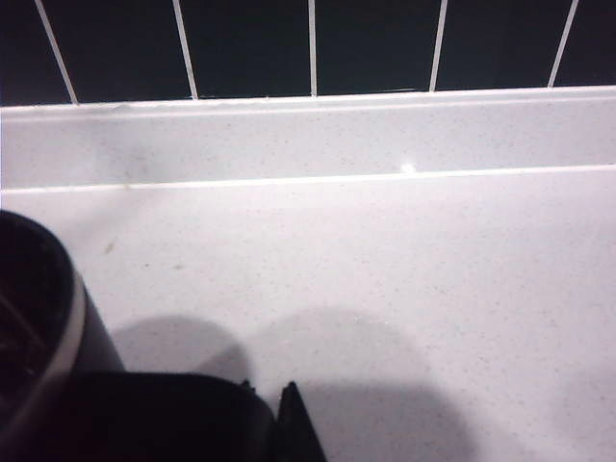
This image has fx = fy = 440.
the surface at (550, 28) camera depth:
27 centimeters
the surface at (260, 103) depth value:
28 centimeters
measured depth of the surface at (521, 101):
28 centimeters
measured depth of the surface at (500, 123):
29 centimeters
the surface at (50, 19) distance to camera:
25 centimeters
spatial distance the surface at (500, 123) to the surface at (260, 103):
16 centimeters
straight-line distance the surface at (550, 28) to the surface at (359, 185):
15 centimeters
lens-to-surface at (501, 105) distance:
28 centimeters
